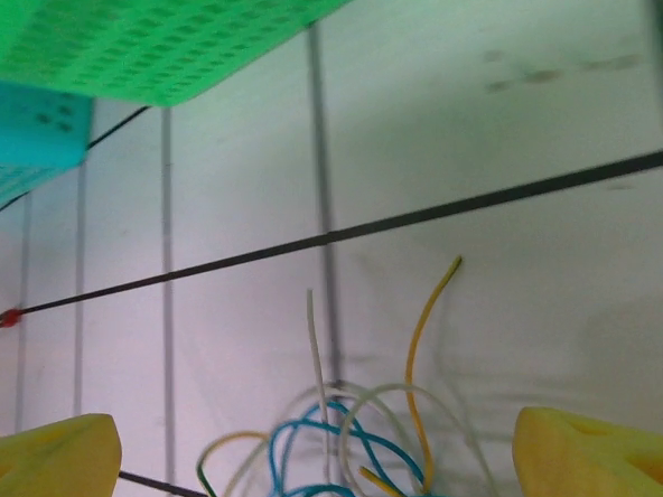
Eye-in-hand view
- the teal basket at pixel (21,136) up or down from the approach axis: up
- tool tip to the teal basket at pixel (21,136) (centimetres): 24.9
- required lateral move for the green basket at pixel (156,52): left
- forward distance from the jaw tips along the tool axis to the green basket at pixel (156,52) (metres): 0.111
